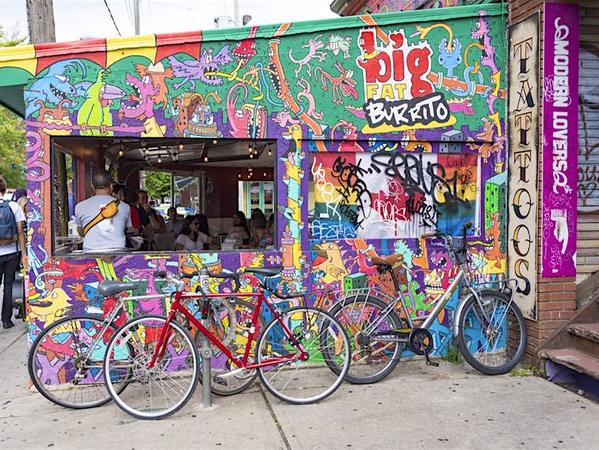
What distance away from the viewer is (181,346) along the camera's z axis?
4458mm

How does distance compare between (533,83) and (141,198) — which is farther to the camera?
(141,198)

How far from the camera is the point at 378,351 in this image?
204 inches

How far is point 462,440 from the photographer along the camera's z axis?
12.8 ft

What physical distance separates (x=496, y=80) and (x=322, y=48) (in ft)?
5.97

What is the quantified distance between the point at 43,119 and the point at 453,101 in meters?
3.92

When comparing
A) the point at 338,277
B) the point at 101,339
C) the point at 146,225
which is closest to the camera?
the point at 101,339

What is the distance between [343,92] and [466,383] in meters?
2.95

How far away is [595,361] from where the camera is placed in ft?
16.1

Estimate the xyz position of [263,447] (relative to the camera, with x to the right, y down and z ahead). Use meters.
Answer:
(-0.25, 1.52, 3.81)

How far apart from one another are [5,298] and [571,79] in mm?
7290

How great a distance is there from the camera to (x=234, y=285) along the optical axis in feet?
16.9

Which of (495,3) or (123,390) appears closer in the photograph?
(123,390)

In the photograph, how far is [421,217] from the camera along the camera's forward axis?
5835 millimetres

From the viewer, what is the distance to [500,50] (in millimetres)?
5718

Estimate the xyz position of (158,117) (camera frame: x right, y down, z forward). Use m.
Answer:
(-1.31, -0.99, 5.12)

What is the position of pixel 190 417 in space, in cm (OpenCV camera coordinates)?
(-85, 149, 432)

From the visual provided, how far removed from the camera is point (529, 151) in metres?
5.46

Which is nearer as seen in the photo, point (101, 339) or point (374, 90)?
point (101, 339)

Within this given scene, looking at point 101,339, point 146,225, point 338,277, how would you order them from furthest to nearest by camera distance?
point 146,225 → point 338,277 → point 101,339

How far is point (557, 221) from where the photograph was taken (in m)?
5.34

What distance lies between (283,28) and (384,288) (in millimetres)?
2718

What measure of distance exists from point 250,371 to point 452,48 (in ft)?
12.1
